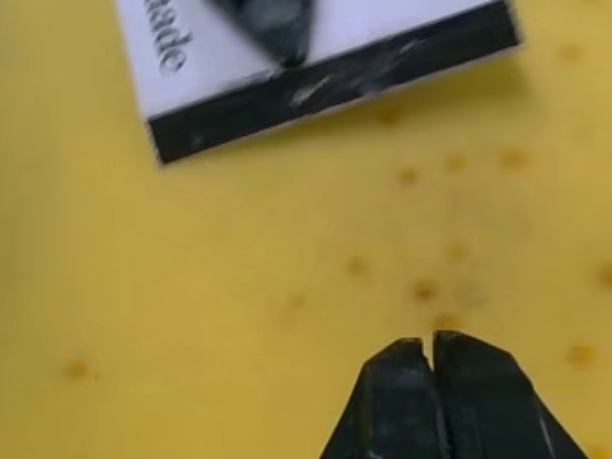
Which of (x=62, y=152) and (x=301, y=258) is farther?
(x=62, y=152)

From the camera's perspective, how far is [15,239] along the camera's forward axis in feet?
0.512

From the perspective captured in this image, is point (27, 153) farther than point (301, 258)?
Yes

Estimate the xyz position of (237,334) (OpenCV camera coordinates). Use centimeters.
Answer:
(-1.2, 2.0, 13.6)

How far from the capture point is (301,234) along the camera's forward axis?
5.76 inches

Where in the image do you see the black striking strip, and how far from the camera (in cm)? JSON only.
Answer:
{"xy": [333, 81], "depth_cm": 15.9}

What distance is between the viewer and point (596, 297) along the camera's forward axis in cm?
13.2

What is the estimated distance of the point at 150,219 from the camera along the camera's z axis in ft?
0.503

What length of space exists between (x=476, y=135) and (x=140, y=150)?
0.073 metres

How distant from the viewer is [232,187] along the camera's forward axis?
0.155 m

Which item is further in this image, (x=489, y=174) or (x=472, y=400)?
(x=489, y=174)

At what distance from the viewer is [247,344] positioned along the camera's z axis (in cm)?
13.4

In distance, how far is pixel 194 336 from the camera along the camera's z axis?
13.7 cm

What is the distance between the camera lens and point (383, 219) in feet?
0.479

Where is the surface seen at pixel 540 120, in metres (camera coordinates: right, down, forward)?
(0.051, -0.024, 0.157)

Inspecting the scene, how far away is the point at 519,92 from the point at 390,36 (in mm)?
31

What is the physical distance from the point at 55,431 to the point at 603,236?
10.9 cm

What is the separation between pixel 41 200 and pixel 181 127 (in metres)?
0.033
